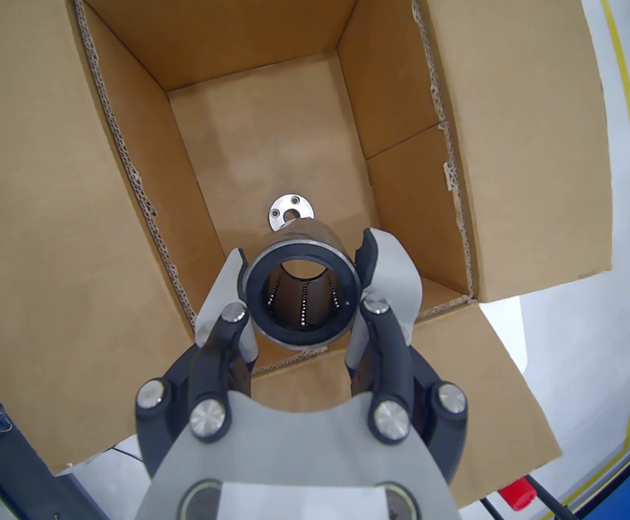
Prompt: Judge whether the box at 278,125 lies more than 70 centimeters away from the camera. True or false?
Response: False

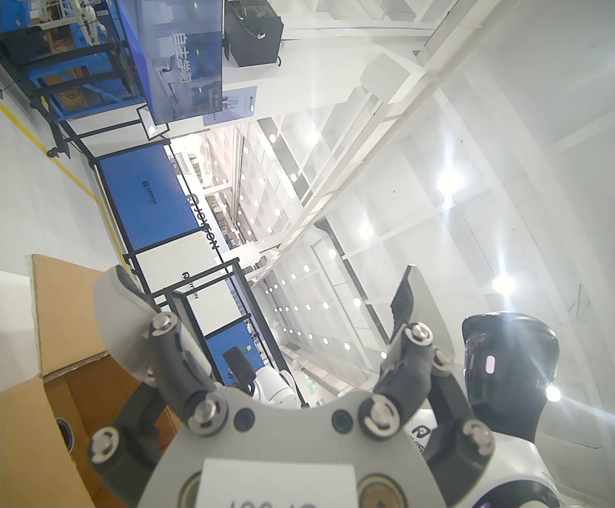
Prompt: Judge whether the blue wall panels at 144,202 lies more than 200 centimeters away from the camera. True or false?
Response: True

